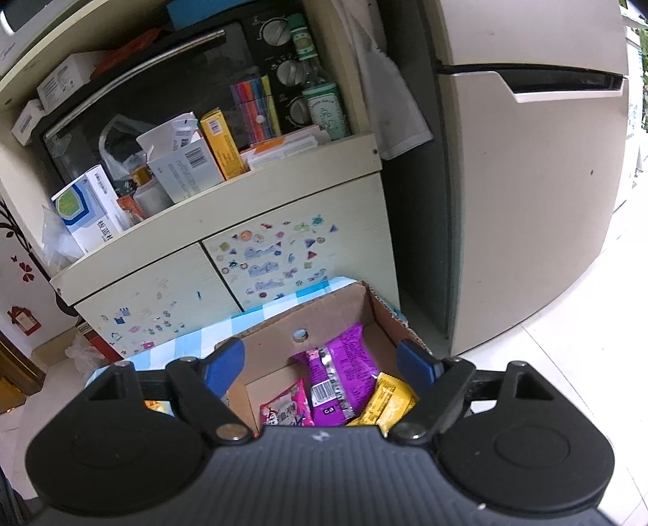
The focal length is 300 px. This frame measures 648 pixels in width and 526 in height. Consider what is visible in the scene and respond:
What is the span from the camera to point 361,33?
0.279 meters

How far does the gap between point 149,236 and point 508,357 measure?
72.3 cm

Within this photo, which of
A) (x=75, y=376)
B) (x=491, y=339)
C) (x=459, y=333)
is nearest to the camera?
(x=459, y=333)

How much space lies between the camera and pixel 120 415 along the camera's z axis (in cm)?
5.3

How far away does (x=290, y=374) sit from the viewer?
35.3cm

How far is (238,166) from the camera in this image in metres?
0.376

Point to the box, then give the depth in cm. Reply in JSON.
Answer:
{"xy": [336, 316], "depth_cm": 35.5}

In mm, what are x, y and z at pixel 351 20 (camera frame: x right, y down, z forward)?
(36, -301, 263)

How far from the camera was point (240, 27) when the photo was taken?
30.2cm

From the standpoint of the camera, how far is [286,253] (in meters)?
0.438

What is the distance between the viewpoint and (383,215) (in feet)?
1.460

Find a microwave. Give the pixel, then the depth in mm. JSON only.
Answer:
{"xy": [162, 101], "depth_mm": 348}

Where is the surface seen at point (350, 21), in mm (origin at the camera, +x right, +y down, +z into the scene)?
(35, -301, 267)

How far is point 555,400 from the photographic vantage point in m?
0.055

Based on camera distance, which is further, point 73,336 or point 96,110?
point 73,336

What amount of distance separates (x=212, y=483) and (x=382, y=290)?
51.6 cm

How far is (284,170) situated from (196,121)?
0.130 meters

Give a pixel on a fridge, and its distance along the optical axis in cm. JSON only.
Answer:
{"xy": [527, 202], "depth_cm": 36.8}

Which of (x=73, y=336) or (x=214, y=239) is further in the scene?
(x=73, y=336)

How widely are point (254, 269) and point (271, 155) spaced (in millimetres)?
168

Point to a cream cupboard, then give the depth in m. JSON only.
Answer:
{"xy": [284, 259], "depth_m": 0.442}
